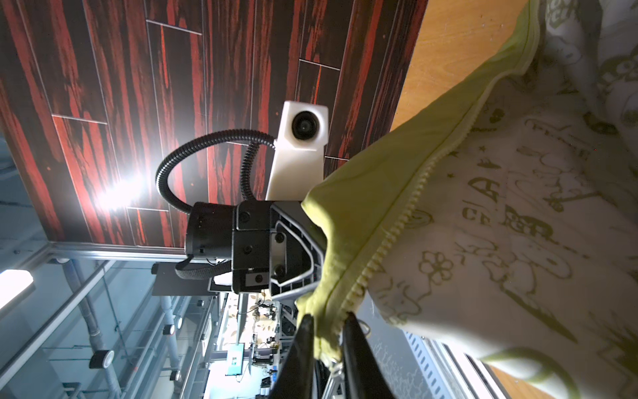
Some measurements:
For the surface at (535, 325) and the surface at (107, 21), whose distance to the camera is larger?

surface at (107, 21)

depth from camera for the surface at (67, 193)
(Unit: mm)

610

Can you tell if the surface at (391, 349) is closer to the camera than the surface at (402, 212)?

no

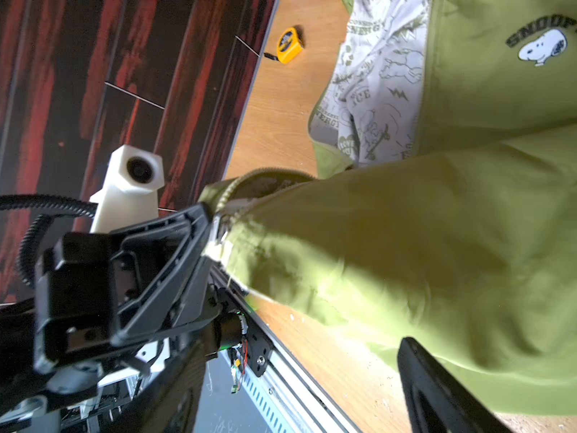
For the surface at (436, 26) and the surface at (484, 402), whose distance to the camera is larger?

surface at (436, 26)

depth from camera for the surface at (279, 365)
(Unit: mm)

447

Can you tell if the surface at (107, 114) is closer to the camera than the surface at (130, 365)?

no

